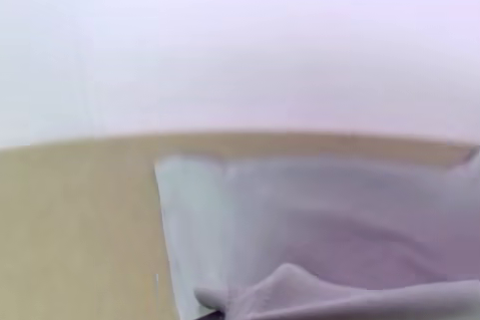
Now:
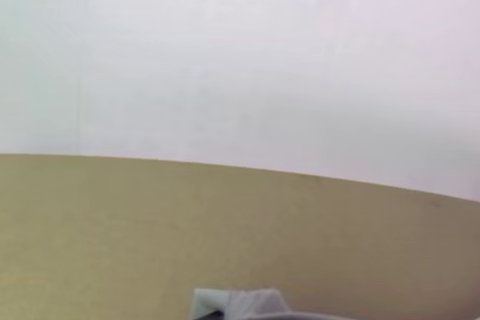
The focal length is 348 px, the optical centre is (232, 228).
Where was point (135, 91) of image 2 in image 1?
[139, 64]
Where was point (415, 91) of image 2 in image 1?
[461, 41]
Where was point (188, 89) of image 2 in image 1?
[202, 54]
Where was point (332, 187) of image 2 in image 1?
[368, 146]
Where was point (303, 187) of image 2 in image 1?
[337, 149]
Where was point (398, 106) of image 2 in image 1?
[442, 57]
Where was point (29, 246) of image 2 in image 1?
[49, 270]
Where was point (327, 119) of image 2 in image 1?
[363, 73]
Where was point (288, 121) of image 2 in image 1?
[320, 78]
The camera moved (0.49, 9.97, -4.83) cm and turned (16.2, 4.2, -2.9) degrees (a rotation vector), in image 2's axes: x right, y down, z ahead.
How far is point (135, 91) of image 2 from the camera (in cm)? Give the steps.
Match in image 1: (139, 64)
Lens distortion: too large to triangulate
Depth ~ 44.3 cm
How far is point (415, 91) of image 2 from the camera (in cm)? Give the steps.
Match in image 1: (461, 41)
Lens distortion: too large to triangulate
Depth ~ 53.8 cm
